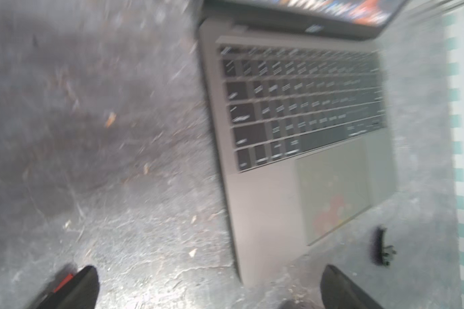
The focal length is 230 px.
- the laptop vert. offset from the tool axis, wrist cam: 10.2 cm up.
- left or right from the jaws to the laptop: Right.
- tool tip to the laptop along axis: 19.8 cm.
